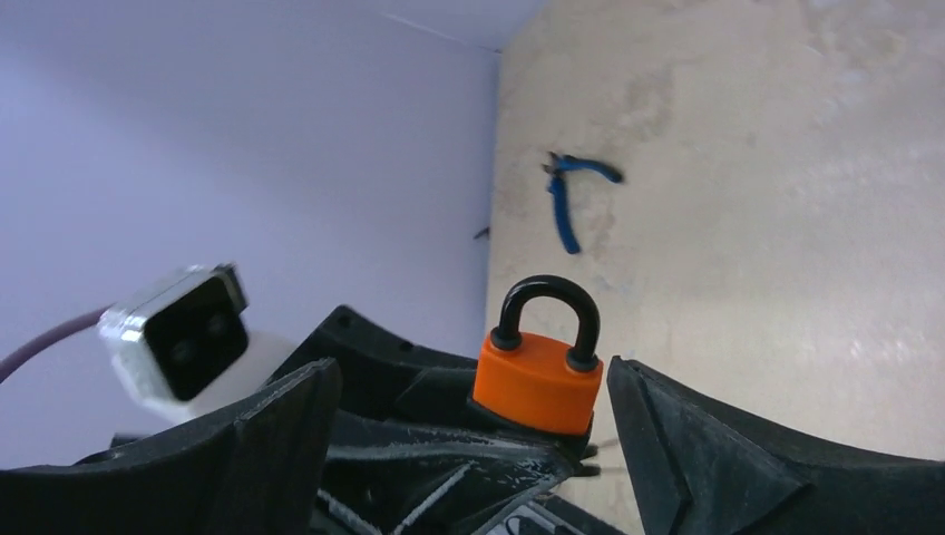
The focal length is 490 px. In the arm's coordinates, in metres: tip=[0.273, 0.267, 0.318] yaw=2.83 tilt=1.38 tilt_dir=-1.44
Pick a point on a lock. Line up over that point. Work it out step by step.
Lock: at (539, 373)
Spot straight below the gripper: (568, 363)
Error right in the image ~ -0.001 m
Error up in the image ~ -0.003 m
Image right, in the arm's axes = (cos(yaw), sin(yaw)) = (cos(2.83), sin(2.83)) = (-0.952, 0.307)
Image up, in the arm's axes = (-sin(yaw), cos(yaw)) = (-0.307, -0.952)
Move = error right * image right + error up * image up = -0.001 * (-0.952, 0.307) + (-0.003) * (-0.307, -0.952) = (0.002, 0.003) m
Goal = tip + move = (0.273, 0.267) + (0.002, 0.003) = (0.275, 0.270) m
Distance to move = sqrt(0.002**2 + 0.003**2) = 0.004 m
Lined up before the move (within 0.02 m)? 0.004 < 0.02, so yes
